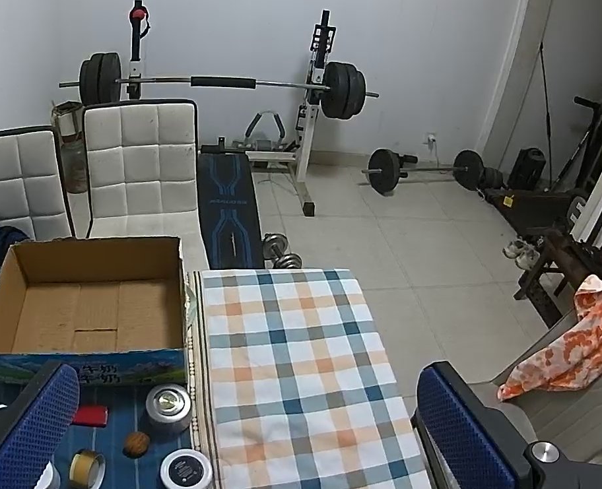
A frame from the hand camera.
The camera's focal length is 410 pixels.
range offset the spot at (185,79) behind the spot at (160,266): 1.21 m
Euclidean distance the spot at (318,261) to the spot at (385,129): 1.28 m
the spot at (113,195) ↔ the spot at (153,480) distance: 1.12 m
